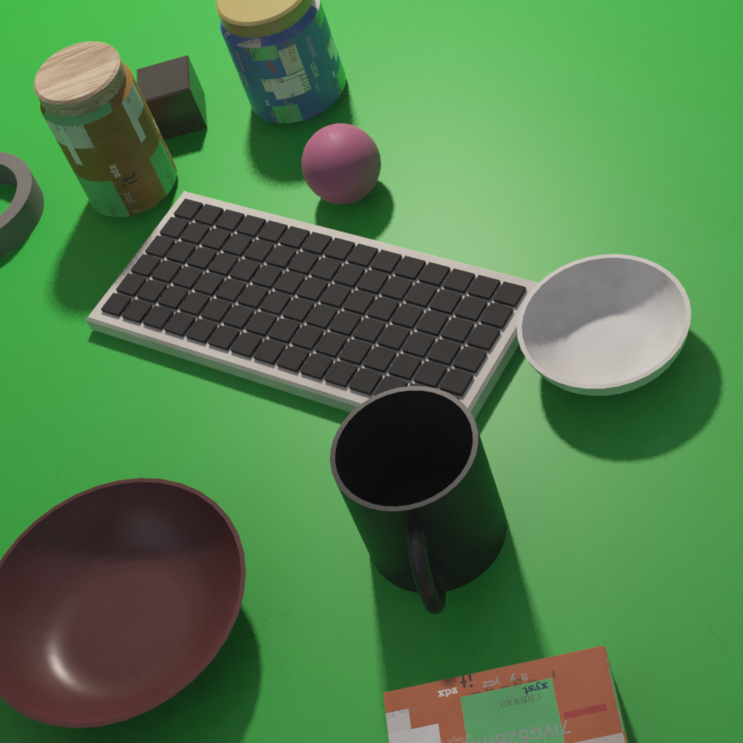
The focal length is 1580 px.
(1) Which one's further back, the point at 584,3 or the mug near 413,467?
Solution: The point at 584,3
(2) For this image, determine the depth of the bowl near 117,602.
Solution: Approximately 0.970 m
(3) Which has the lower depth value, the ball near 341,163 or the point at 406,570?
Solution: The point at 406,570
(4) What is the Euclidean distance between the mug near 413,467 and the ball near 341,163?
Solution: Approximately 0.249 m
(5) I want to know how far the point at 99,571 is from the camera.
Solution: Approximately 0.987 m
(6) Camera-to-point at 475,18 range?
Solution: Approximately 1.235 m
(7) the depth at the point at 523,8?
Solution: Approximately 1.228 m
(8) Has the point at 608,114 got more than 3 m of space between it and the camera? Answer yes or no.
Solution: No
